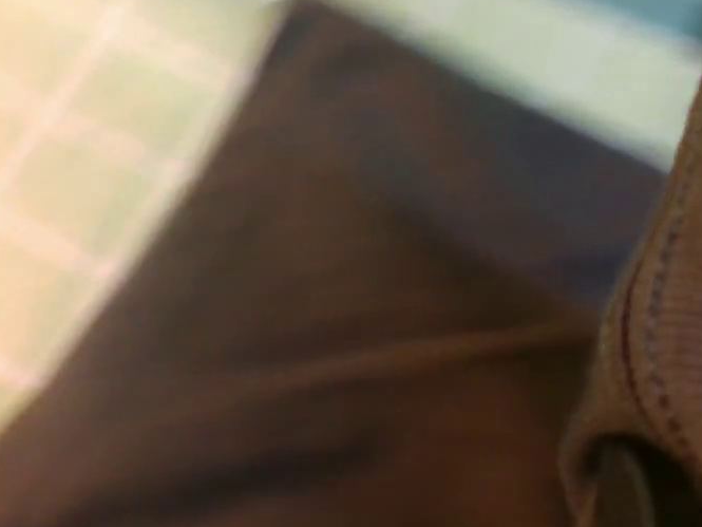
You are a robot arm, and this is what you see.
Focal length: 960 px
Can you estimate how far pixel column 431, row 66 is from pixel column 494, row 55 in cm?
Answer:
2.1
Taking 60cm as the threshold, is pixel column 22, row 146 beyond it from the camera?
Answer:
no
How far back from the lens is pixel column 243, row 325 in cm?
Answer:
27.6
